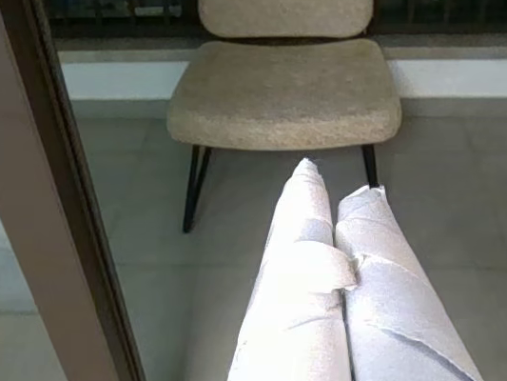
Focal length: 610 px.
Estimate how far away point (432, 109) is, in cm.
227.1
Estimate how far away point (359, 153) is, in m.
2.13
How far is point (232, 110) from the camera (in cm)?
162.2
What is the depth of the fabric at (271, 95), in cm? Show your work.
Physical span ≈ 60.8 cm
Edge pixels: (172, 97), (396, 94)
Span in pixels = √((396 − 172)² + (97 − 94)²) = 224 px
Depth = focal length × physical span ÷ span in pixels = 610 × 60.8 ÷ 224 = 165.6 cm
